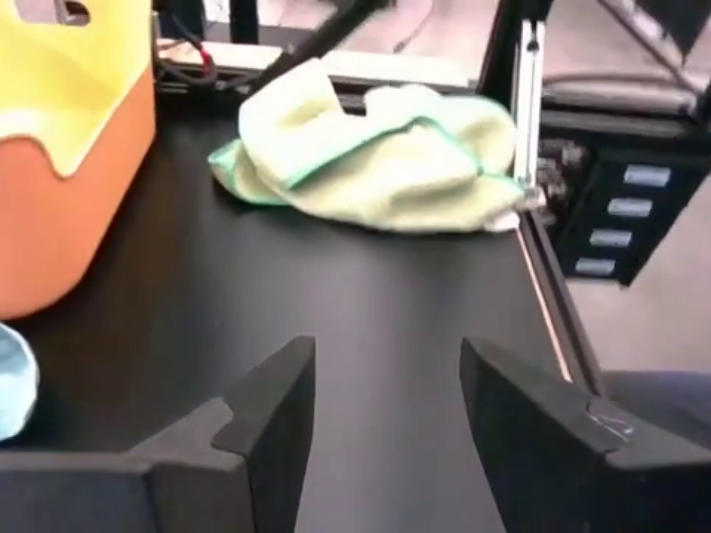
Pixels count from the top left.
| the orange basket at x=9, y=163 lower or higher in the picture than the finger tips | higher |
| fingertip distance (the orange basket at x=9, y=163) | 0.21 meters |
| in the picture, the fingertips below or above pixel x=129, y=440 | above |
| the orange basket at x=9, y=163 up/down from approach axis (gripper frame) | up: 0.03 meters |
